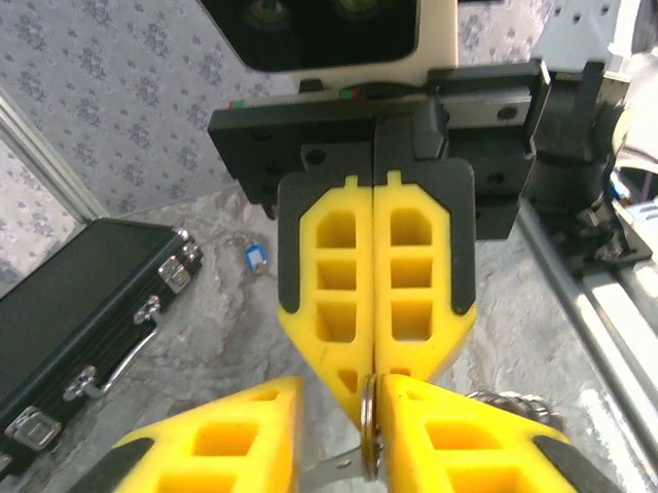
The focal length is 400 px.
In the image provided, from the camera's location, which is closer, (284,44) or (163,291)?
(284,44)

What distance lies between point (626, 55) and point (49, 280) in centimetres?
63.1

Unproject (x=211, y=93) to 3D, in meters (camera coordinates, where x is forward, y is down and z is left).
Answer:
(0.654, -0.250, 0.200)

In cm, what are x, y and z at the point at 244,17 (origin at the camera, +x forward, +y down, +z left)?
(8.4, -4.8, 1.9)

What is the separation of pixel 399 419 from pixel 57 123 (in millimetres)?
831

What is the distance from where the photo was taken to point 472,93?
119 mm

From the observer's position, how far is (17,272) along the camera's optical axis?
646 millimetres

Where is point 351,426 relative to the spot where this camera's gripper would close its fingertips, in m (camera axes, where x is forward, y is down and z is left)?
(0.228, 0.108, -0.012)

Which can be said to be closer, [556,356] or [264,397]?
[264,397]

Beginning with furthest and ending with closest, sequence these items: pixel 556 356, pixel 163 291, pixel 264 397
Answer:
1. pixel 163 291
2. pixel 556 356
3. pixel 264 397

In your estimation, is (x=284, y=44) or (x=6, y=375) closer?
(x=284, y=44)

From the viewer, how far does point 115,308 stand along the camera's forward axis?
42.3 centimetres

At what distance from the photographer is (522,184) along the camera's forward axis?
139mm

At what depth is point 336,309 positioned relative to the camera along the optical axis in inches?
4.10

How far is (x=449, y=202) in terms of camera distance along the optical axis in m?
0.103

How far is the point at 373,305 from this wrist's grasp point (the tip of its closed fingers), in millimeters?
24

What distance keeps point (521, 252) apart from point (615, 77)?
0.166 m

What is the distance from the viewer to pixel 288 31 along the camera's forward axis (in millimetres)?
87

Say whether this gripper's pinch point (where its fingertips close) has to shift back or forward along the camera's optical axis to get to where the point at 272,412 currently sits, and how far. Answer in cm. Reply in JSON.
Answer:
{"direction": "back", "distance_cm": 2.0}

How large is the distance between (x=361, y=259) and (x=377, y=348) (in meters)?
0.023

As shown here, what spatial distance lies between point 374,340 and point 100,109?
2.455 ft

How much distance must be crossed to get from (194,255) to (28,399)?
0.216 meters

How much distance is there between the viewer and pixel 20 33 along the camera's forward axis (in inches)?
23.54

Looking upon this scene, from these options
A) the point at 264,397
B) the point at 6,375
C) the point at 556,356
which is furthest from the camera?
the point at 6,375

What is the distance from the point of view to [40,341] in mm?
405

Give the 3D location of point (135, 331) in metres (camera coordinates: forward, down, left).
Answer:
(0.445, 0.093, 0.220)

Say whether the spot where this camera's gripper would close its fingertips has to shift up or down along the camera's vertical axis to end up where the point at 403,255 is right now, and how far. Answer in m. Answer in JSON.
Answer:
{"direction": "up", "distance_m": 0.033}
